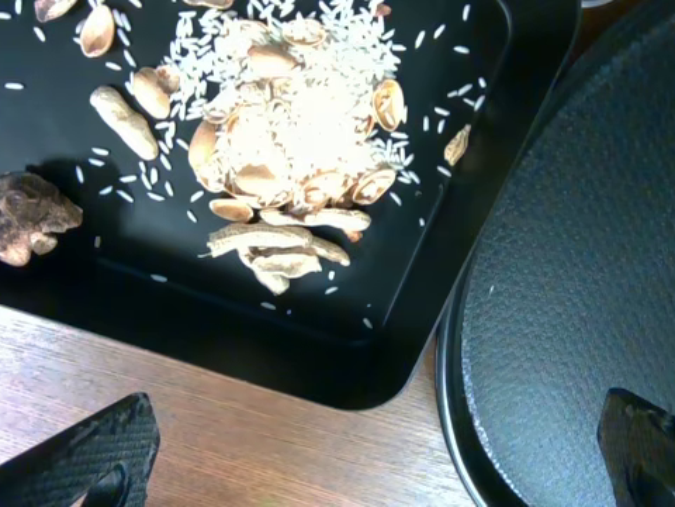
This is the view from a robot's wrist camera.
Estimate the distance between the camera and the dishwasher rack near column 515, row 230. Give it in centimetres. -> I can't tell, because I don't see any dishwasher rack.
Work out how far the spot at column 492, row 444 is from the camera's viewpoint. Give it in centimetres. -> approx. 24.2 cm
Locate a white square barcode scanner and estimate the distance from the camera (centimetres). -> I can't answer that: there isn't a white square barcode scanner in the photo.
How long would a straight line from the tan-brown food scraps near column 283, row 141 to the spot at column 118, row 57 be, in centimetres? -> approx. 7.2 cm
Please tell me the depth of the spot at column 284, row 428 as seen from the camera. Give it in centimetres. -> approx. 24.8 cm
